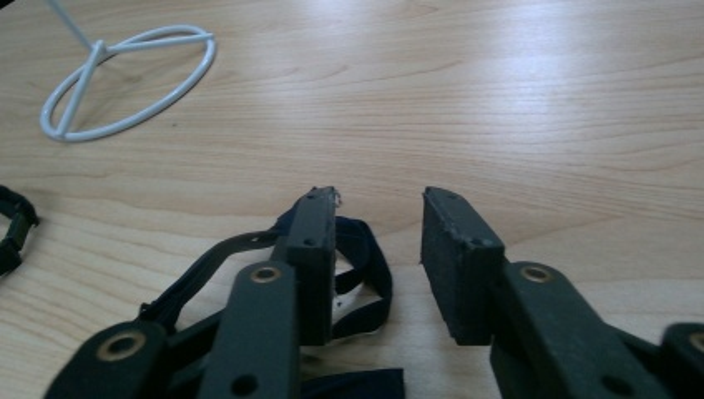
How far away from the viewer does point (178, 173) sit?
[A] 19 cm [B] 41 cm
A

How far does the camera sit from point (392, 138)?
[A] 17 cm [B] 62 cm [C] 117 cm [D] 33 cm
A

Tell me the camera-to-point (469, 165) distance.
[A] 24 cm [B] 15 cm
B

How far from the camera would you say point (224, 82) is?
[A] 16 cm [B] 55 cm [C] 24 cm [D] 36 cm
C

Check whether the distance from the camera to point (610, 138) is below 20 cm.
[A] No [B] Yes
B

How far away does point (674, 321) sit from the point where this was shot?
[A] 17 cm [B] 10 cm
B

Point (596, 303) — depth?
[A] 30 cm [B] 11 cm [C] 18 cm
B

